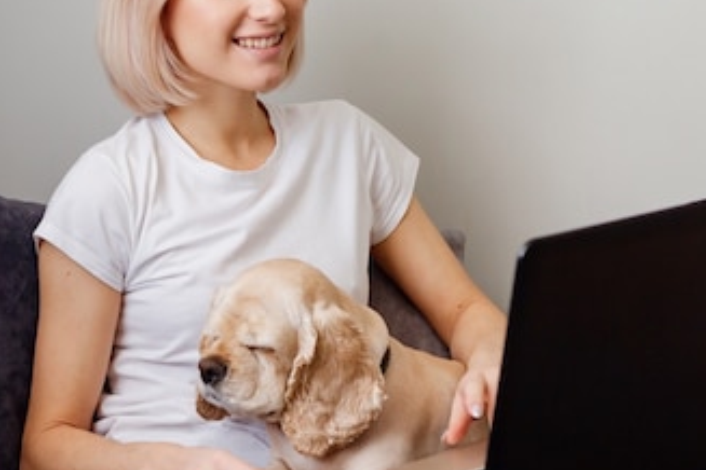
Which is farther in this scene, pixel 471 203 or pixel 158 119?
pixel 471 203

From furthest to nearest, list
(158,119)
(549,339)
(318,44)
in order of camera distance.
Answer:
1. (318,44)
2. (158,119)
3. (549,339)

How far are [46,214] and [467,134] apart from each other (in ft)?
2.70

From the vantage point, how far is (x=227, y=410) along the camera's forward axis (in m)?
1.51

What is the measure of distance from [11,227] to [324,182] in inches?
14.9

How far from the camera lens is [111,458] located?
155cm

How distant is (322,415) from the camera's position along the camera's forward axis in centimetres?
148

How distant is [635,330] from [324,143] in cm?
70

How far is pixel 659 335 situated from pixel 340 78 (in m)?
1.09

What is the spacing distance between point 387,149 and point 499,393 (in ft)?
2.62

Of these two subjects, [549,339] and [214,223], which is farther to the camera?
[214,223]

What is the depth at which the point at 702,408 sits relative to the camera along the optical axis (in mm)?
1379

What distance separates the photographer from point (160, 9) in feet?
5.62

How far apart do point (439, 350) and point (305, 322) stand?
1.51 feet

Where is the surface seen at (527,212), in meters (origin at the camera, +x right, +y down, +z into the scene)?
(0.27, -0.03, 2.36)

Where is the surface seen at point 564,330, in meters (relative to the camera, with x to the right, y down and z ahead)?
(0.16, 0.07, 1.18)

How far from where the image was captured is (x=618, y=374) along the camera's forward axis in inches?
49.0

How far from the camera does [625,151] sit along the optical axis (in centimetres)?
235

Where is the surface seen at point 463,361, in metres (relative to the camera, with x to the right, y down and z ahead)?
(0.13, 0.15, 1.79)

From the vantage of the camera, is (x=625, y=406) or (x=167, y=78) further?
(x=167, y=78)

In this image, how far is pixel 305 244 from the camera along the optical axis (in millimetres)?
1768

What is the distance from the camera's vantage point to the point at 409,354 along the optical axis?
1.62 metres

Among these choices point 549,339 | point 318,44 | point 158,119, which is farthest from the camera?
point 318,44
